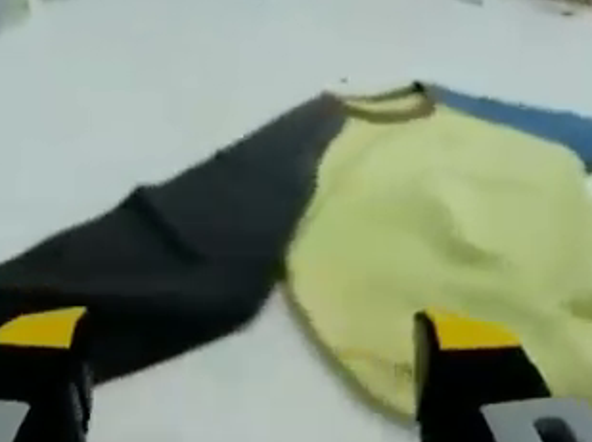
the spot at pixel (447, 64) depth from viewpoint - 54 cm
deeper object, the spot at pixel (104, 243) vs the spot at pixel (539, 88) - The spot at pixel (539, 88)
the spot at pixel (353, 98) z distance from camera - 41 cm
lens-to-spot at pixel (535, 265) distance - 26 cm
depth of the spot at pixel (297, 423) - 18 cm
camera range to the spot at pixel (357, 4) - 75 cm
